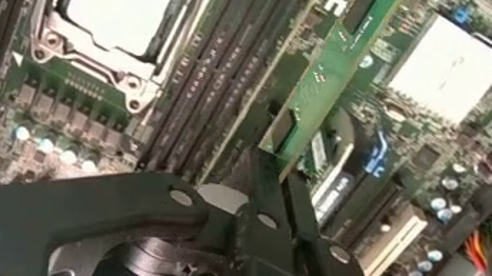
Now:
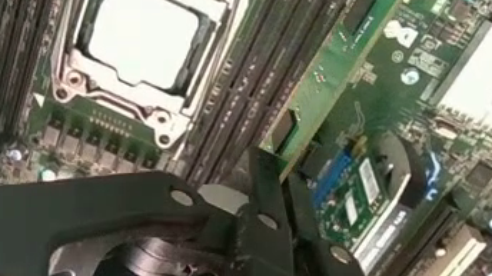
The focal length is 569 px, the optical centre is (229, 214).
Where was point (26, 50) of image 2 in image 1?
[8, 9]
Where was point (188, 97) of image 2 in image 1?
[158, 65]
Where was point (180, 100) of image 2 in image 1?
[151, 68]
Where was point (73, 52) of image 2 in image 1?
[53, 14]
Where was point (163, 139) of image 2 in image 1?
[133, 104]
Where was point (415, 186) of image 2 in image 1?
[357, 156]
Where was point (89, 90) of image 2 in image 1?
[65, 52]
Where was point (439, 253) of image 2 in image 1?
[384, 229]
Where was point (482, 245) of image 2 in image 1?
[424, 223]
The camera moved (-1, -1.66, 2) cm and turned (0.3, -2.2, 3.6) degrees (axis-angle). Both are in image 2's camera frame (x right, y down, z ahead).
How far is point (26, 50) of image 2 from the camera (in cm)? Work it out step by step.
Same point in image 1: (8, 9)
Lens distortion: small
Corrected for the turn = (8, 9) rotated by (-0.3, 2.2, -3.6) degrees = (21, 29)
Disparity in y = 29 − 50 = -21 px
Pixels from centre = 29 − 214 = -185 px
Depth = (focal length × move down − pixels from centre × move ahead) / disparity = (569 × (-1.66) − (-185) × 2) / (-21) = (-944.54 − (-370)) / (-21) = -574.54 / (-21) = 27.4 cm
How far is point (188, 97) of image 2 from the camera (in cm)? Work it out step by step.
Same point in image 1: (158, 65)
Lens distortion: small
Corrected for the turn = (158, 65) rotated by (-0.3, 2.2, -3.6) degrees = (171, 73)
Disparity in y = 73 − 97 = -24 px
Pixels from centre = 73 − 214 = -141 px
Depth = (focal length × move down − pixels from centre × move ahead) / disparity = (569 × (-1.66) − (-141) × 2) / (-24) = (-944.54 − (-282)) / (-24) = -662.54 / (-24) = 27.6 cm
